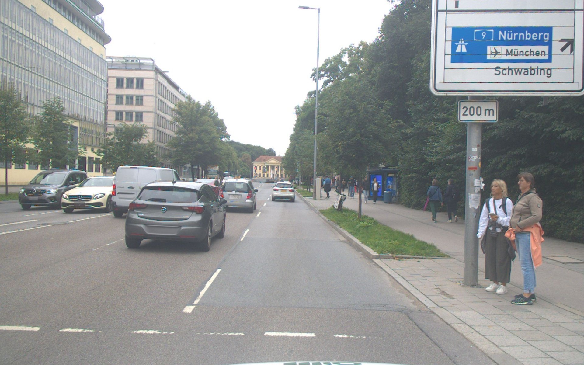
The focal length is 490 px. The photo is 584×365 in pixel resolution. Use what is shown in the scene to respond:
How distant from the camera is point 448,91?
7.61m

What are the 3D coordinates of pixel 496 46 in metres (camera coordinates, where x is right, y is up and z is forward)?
(3.05, 1.94, 7.51)

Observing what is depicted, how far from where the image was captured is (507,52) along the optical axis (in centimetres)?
752

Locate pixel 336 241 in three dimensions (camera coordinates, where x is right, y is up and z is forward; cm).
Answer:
(109, -162, 1363)

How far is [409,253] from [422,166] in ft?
57.9

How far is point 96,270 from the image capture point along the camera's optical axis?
8005 mm

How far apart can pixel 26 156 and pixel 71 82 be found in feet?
101

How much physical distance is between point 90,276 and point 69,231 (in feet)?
20.6

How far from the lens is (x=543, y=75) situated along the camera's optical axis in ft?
24.4

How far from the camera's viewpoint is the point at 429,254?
1063 centimetres

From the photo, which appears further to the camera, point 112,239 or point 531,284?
point 112,239

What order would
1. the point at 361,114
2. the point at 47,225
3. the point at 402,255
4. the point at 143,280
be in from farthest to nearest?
the point at 361,114 → the point at 47,225 → the point at 402,255 → the point at 143,280

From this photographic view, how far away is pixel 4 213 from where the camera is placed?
20.1 m

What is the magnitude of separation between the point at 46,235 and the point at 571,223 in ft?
45.4

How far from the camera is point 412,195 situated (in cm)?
2937

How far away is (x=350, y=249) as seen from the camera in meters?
11.8

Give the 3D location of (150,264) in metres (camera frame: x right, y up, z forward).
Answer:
(-2.62, -1.45, 8.81)

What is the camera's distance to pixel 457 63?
298 inches

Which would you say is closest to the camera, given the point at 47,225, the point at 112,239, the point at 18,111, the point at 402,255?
the point at 402,255

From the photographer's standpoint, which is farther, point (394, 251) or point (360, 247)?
point (360, 247)

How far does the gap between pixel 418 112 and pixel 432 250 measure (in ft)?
60.5

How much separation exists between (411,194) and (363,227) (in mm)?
14350
